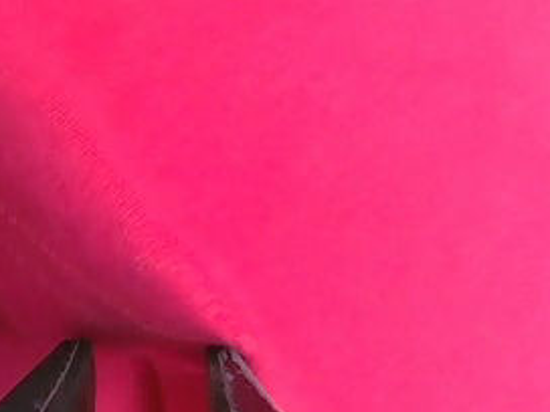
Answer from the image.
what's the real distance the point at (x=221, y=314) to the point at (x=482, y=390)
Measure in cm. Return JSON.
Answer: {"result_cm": 11.2}
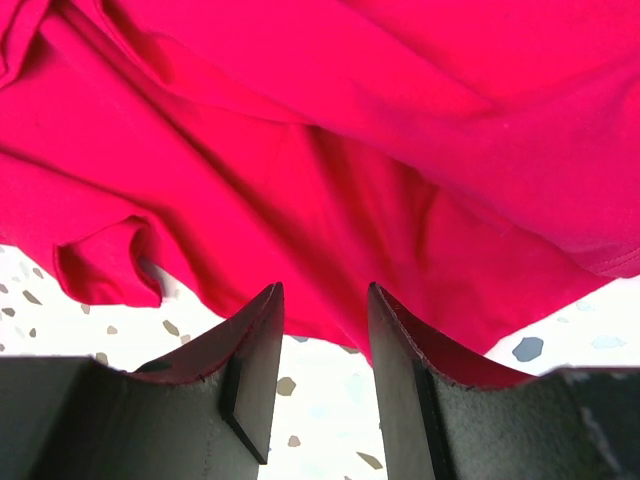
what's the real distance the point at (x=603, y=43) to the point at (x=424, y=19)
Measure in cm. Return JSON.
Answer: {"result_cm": 6.8}
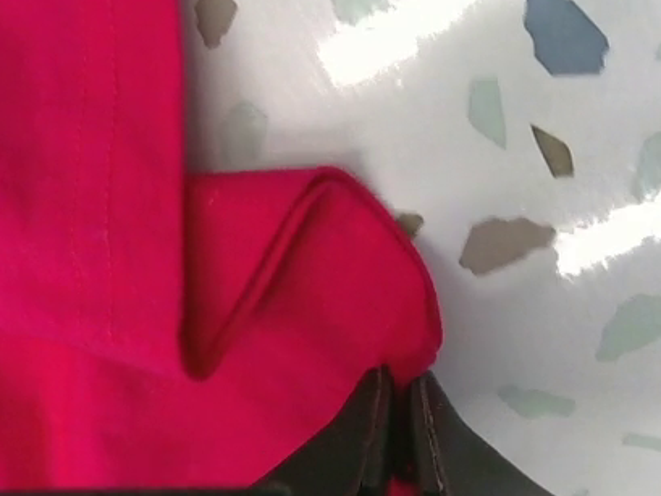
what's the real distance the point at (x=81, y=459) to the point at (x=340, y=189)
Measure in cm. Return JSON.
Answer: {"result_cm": 9.8}
